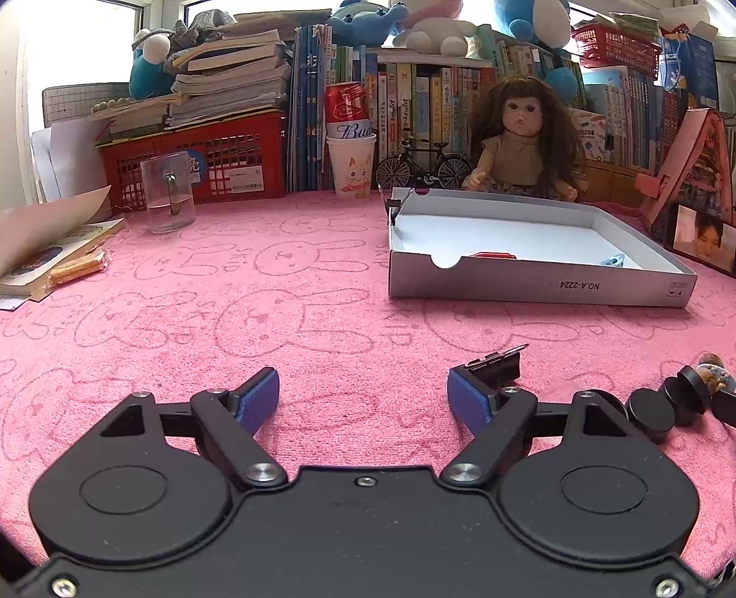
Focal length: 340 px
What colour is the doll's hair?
The doll's hair is brown.
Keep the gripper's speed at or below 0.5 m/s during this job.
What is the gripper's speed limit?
0.5 m/s
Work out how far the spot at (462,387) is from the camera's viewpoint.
Its depth is about 5.0 inches.
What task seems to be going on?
picking up small items, perhaps to put in the box
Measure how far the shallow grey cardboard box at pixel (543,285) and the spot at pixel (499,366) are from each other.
4.1 inches
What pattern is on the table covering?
cartoon rabbit outlines
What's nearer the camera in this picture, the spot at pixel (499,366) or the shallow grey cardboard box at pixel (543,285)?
That's the spot at pixel (499,366).
